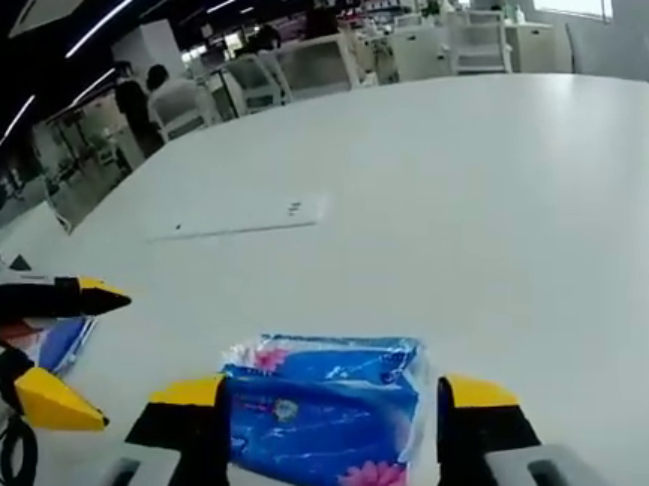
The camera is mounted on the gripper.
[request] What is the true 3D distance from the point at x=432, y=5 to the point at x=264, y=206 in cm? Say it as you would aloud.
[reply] three hundred twenty-four centimetres
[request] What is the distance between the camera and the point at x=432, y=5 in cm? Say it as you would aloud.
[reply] two hundred thirty-six centimetres
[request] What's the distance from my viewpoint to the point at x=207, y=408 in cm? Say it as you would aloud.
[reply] eight centimetres
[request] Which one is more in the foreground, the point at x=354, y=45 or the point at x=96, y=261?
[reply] the point at x=96, y=261
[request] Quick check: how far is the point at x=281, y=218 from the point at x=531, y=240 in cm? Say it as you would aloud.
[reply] twenty-eight centimetres
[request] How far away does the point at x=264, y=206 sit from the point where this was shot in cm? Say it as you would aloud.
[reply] forty-two centimetres
